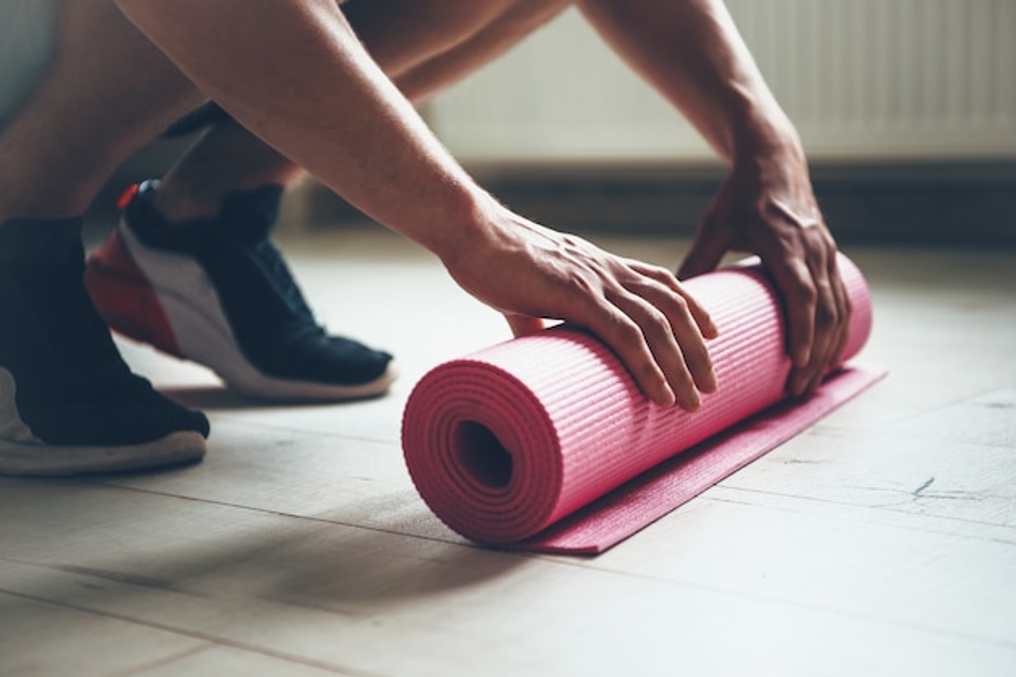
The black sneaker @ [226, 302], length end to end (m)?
0.34 metres
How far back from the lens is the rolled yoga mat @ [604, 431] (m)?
1.80 metres
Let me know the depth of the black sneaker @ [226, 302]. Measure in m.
2.30 metres
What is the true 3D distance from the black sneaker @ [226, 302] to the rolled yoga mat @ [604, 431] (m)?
0.65 metres
